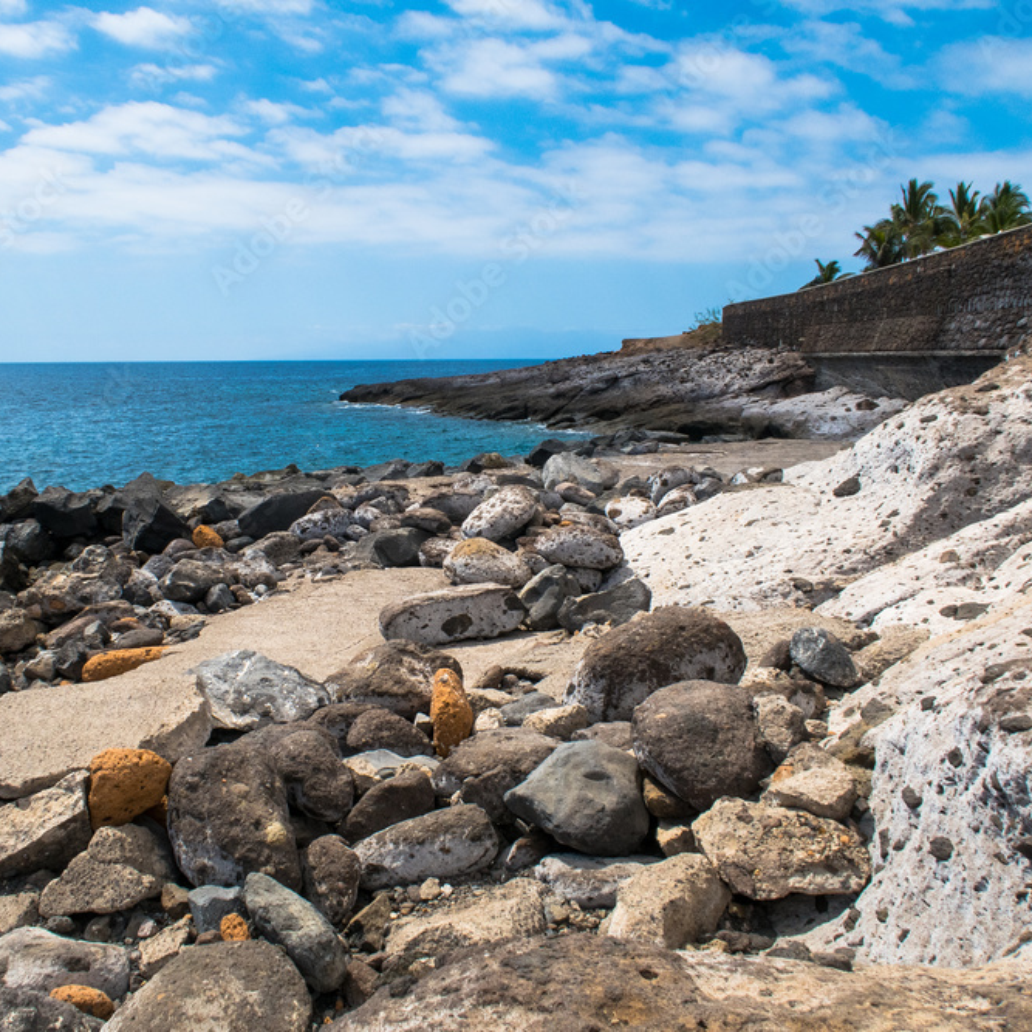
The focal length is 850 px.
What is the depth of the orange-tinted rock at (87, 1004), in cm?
259.9
